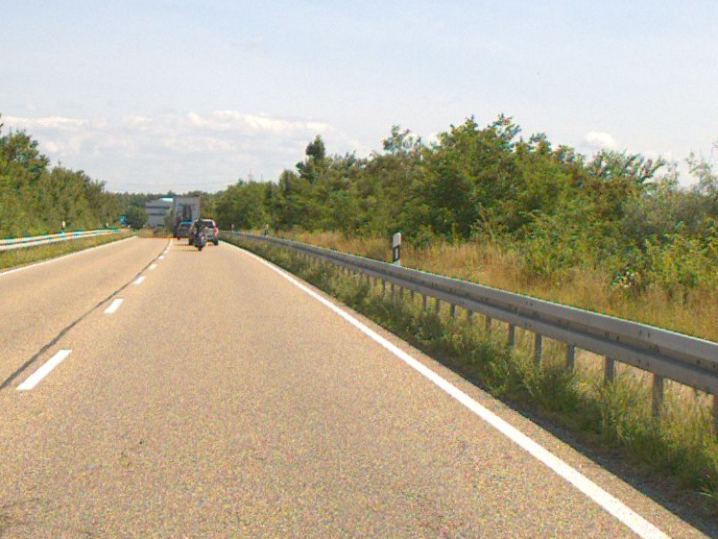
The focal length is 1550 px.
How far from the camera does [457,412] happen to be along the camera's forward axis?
1233 centimetres

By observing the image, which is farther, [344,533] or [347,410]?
[347,410]

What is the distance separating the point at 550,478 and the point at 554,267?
25.6 m

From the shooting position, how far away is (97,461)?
9.72 metres

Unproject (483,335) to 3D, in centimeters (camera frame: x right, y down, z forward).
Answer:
(139, 71, 1762)

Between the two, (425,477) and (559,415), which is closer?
(425,477)

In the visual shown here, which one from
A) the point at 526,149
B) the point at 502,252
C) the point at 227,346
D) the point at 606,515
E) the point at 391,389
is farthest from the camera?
the point at 526,149

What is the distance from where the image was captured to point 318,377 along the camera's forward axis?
14.9 meters

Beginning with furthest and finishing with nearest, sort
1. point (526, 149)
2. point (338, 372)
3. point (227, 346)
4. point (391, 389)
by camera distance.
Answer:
point (526, 149)
point (227, 346)
point (338, 372)
point (391, 389)

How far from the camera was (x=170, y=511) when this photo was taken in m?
8.07

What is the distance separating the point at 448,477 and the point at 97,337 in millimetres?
11064

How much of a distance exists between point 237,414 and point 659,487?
4.01m

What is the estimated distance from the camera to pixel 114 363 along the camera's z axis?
1610 cm

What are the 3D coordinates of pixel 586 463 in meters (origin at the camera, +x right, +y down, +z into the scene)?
(1.42, 1.15, 9.85)

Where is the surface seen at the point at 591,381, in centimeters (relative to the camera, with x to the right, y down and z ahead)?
(200, 92, 1362)

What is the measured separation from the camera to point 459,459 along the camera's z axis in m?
9.95

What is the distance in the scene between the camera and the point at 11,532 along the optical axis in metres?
7.61

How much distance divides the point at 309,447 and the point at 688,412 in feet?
8.56

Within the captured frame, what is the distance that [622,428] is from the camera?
34.3 feet

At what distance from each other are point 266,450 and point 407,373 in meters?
5.17

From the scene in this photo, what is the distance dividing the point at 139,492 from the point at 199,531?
1142mm

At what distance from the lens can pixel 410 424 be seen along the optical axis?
1158cm
